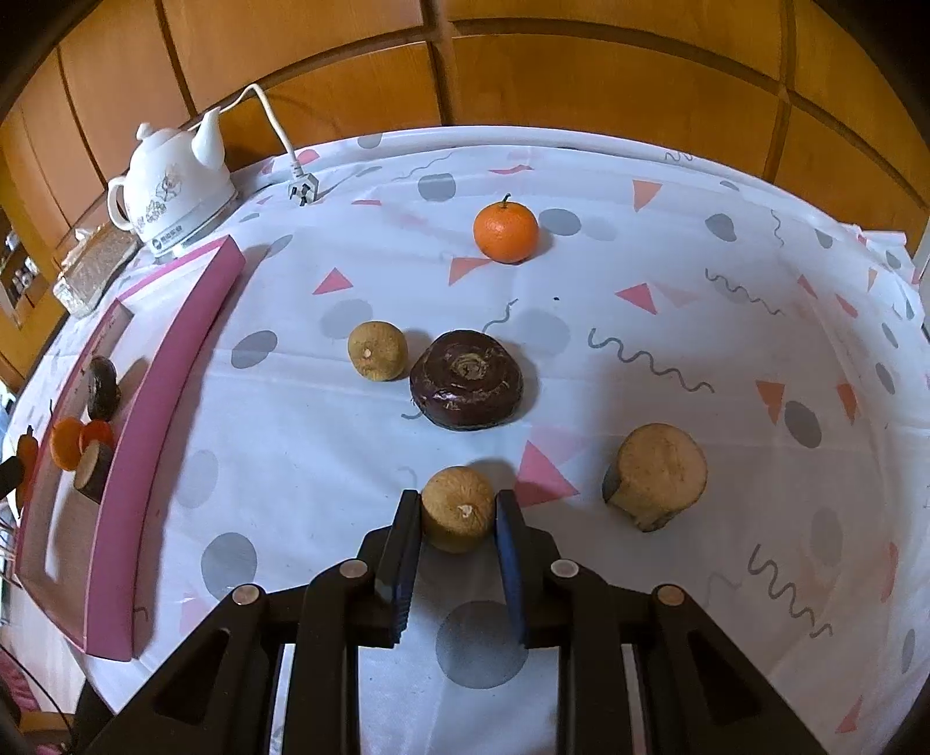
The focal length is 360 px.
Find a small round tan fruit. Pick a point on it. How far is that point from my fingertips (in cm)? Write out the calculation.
Where the fingertips would meet: at (460, 503), depth ≈ 12.9 cm
Small round tan fruit: at (376, 344), depth ≈ 14.7 cm
Ahead = object depth - fingertip depth = 14.7 - 12.9 = 1.8 cm
Right of the fingertips ≈ -3.5 cm
Down from the fingertips ≈ -6.2 cm
Straight-line distance = √(ahead² + right² + down²) = √(1.8² + (-3.5)² + (-6.2)²) = 7.3 cm
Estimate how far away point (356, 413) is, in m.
0.15
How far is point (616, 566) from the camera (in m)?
0.11
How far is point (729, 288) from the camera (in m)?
0.18
